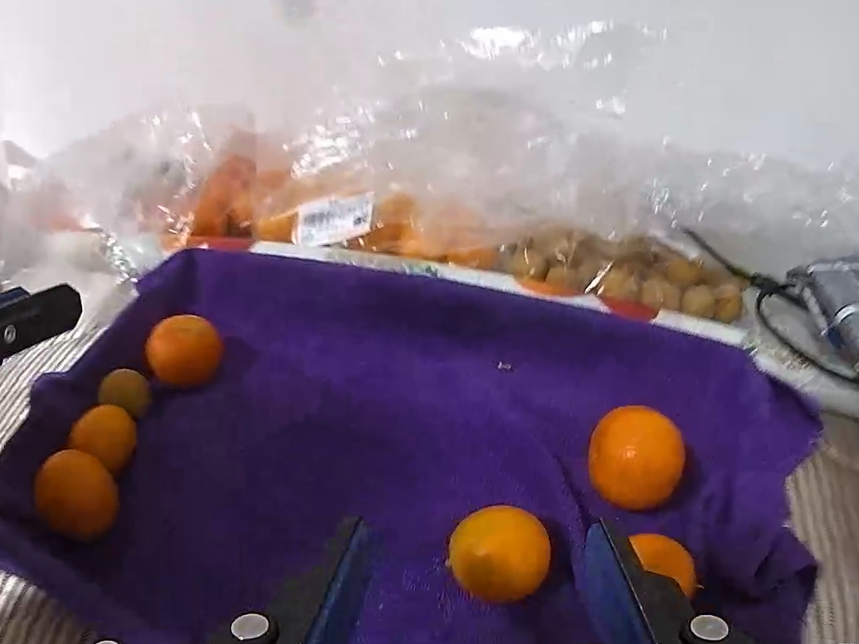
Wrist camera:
- Is the orange near x=500, y=553 narrow enough for a parallel gripper with a 18 mm stroke? (Y/N)
= N
- The purple towel near x=386, y=397 doesn't move. Which direction in the frame, up or down, does the orange near x=500, y=553 have to travel to reach it?
= up
